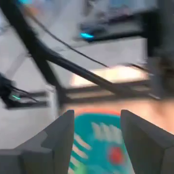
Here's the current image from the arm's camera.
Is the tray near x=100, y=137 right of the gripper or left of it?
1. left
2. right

2

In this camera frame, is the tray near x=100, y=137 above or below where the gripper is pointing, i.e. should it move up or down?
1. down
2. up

1

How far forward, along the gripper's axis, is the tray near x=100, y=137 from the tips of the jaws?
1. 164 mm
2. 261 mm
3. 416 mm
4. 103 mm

2

